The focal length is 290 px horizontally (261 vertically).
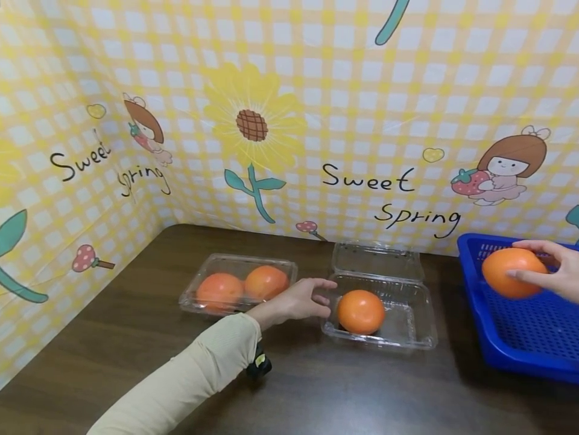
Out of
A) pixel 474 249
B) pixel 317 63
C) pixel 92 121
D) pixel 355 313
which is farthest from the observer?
pixel 92 121

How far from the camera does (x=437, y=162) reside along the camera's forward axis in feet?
1.46

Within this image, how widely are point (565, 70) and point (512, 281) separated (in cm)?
29.6

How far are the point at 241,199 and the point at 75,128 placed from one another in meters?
0.30

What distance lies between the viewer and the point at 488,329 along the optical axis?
0.37 metres

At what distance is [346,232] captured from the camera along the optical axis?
63.3cm

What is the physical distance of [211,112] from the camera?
0.51 metres

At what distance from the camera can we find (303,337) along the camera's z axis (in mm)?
487

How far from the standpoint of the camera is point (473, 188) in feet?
1.55

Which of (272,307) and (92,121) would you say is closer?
(272,307)

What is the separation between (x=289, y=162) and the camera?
1.693ft

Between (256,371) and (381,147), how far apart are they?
15.52 inches

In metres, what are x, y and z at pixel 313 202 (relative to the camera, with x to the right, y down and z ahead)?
(0.049, -0.032, 0.572)

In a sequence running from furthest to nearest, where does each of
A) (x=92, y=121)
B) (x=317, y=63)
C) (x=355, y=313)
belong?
(x=92, y=121)
(x=355, y=313)
(x=317, y=63)

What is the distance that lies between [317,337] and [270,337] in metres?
0.08

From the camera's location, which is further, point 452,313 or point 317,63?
point 452,313

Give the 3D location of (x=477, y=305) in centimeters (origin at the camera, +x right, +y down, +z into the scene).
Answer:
(26.8, 14.0, 39.6)

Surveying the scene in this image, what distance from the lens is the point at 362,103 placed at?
407mm

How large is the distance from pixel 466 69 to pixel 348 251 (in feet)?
1.37

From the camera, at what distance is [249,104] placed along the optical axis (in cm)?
46.5

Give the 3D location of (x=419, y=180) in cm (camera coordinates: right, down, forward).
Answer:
(21.9, -6.9, 47.9)

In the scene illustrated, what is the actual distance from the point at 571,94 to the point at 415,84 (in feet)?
0.65
